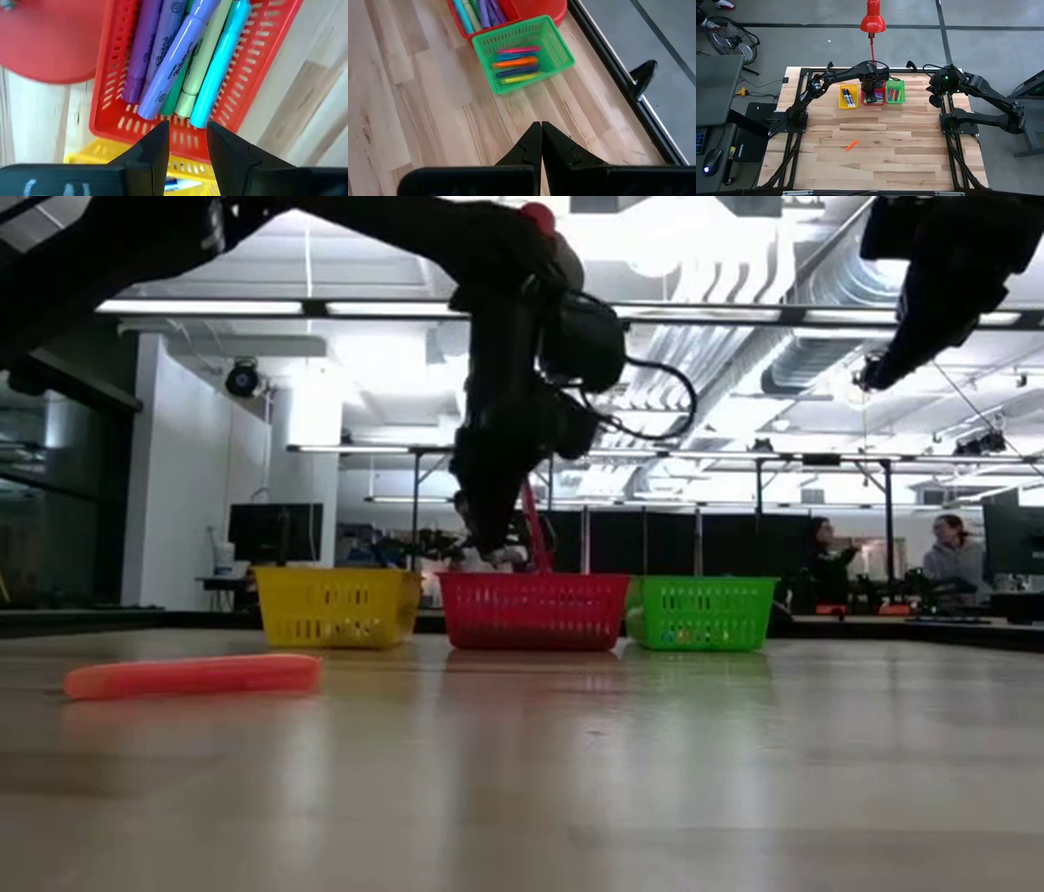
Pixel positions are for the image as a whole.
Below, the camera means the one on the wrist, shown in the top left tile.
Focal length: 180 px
Prompt: What's the distance from the claw tips to the red bin at x=114, y=117? In m, please.
Response: 0.077

